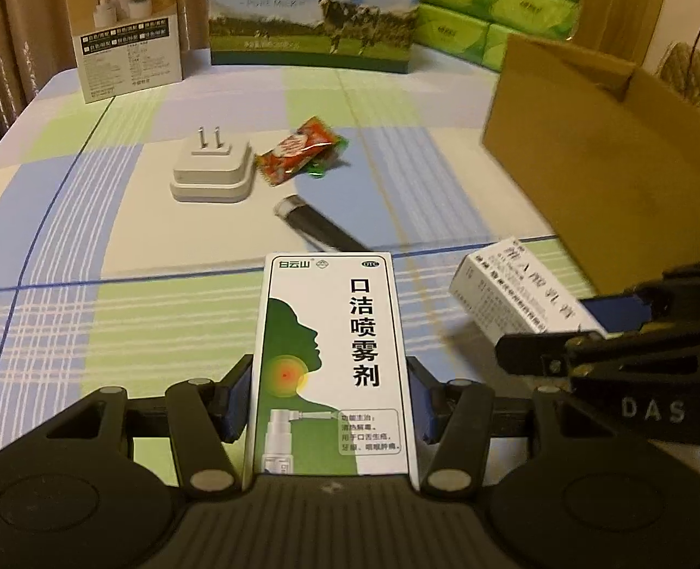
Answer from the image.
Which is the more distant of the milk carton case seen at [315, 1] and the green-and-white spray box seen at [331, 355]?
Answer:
The milk carton case
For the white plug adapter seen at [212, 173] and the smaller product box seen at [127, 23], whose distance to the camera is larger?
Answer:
The smaller product box
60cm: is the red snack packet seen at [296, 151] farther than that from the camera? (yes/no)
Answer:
No
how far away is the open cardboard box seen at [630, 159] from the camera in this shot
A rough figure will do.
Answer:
~22cm
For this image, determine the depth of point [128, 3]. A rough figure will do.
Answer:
~32cm
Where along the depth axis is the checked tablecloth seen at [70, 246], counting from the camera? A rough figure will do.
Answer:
~25cm
